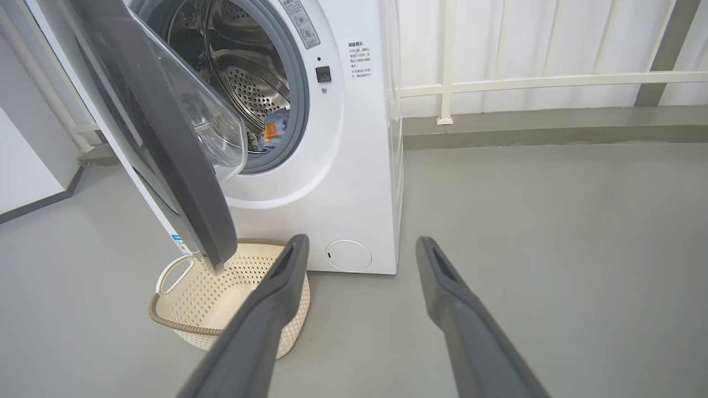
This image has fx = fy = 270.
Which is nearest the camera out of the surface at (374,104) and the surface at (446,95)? surface at (374,104)
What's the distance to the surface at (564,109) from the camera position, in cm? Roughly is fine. 113
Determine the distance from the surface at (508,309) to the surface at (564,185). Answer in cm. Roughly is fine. 53
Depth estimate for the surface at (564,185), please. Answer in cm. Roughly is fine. 81
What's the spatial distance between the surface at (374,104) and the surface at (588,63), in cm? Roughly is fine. 111
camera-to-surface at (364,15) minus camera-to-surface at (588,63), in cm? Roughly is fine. -65
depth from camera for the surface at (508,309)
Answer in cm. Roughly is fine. 51
